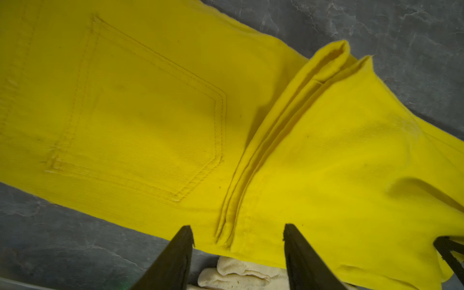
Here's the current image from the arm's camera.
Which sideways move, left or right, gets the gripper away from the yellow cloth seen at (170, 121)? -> right
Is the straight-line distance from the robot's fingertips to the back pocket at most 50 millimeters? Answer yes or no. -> No.
